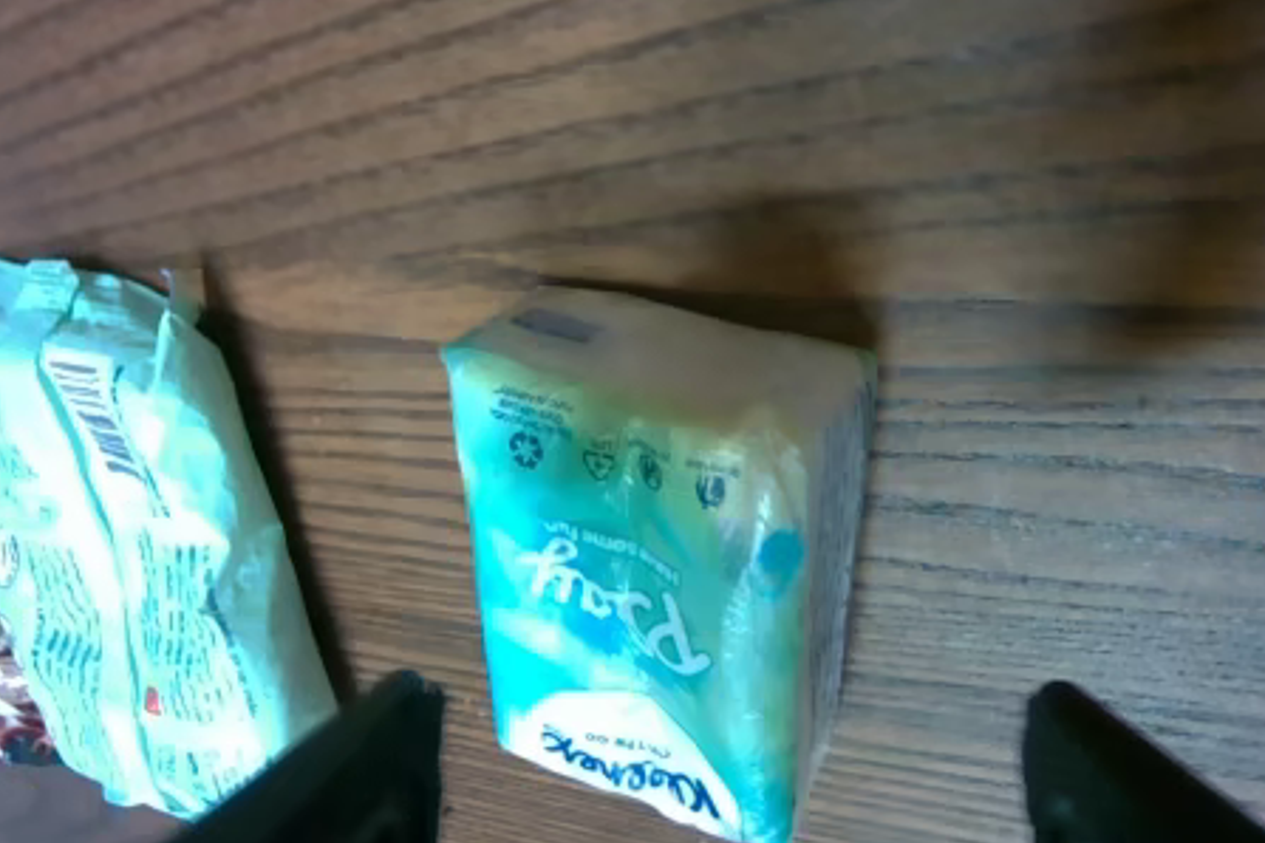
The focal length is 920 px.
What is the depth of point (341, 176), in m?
0.139
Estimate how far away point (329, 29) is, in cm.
12.8
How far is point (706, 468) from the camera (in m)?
0.102
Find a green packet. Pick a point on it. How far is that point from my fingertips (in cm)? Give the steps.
Where the fingertips would meet: at (754, 726), depth ≈ 9.5 cm
Green packet: at (660, 425), depth ≈ 10.3 cm
Forward = object depth - fingertip depth = 10.3 - 9.5 = 0.8 cm
Right of the fingertips ≈ -1.0 cm
Down from the fingertips ≈ -3.1 cm
Total distance = √(forward² + right² + down²) = √(0.8² + (-1.0)² + (-3.1)²) = 3.4 cm
